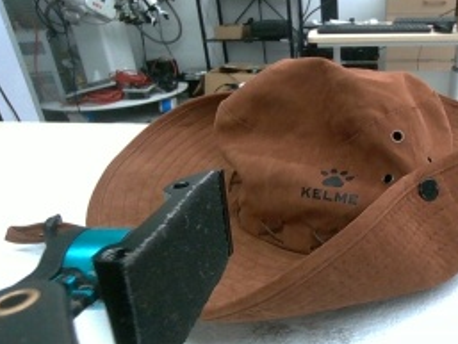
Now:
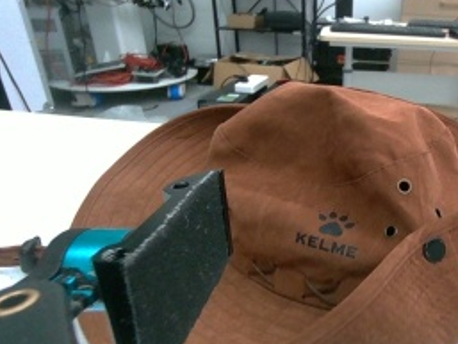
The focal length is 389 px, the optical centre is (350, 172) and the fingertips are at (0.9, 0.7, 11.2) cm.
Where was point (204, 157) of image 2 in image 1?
[207, 142]
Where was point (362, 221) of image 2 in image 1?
[361, 174]
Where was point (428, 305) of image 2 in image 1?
[426, 237]
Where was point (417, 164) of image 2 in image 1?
[408, 117]
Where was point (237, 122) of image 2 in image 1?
[239, 96]
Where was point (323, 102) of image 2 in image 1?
[317, 71]
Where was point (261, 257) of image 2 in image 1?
[269, 216]
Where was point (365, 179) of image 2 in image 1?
[361, 134]
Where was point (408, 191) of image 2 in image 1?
[401, 140]
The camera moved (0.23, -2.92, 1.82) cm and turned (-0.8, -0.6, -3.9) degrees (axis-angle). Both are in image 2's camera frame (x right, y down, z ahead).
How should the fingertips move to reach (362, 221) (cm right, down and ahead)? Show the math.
In image 1: (361, 174)
Lens distortion: small
Without the rotation = (361, 174) rotated by (0.8, 0.6, 3.9) degrees = (365, 169)
Shift in y = 169 - 221 = -52 px
Pixels from centre = 169 - 172 = -3 px
Depth = (focal length * move down - pixels from centre * move ahead) / shift = (389 * (-2.92) - (-3) * 1.82) / (-52) = (-1135.88 - (-5.46)) / (-52) = -1130.42 / (-52) = 21.7 cm
Right of the camera = (x - centre x) * depth / focal length = (362 - 350) * 21.7 / 389 = 0.7 cm
Down from the camera = (y - centre y) * depth / focal length = (221 - 172) * 21.7 / 389 = 2.7 cm
Offset = (right, down, depth) - fingertips = (0.7, 2.7, 21.7) - (0.9, 0.7, 11.2) = (-0.2, 2.0, 10.5) cm
Would the fingertips close on that exact spot? no
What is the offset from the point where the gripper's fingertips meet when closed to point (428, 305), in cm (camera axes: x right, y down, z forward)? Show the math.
In image 1: (426, 237)
Lens distortion: small
Without the rotation = (426, 237) rotated by (0.8, 0.6, 3.9) degrees = (426, 237)
Shift in y = 237 - 305 = -68 px
Pixels from centre = 237 - 172 = 65 px
Depth = (focal length * move down - pixels from centre * move ahead) / shift = (389 * (-2.92) - 65 * 1.82) / (-68) = (-1135.88 - 118.3) / (-68) = -1254.18 / (-68) = 18.4 cm
Right of the camera = (x - centre x) * depth / focal length = (428 - 350) * 18.4 / 389 = 3.7 cm
Down from the camera = (y - centre y) * depth / focal length = (305 - 172) * 18.4 / 389 = 6.3 cm
Offset = (right, down, depth) - fingertips = (3.7, 6.3, 18.4) - (0.9, 0.7, 11.2) = (2.8, 5.6, 7.2) cm
Would the fingertips close on that exact spot? no
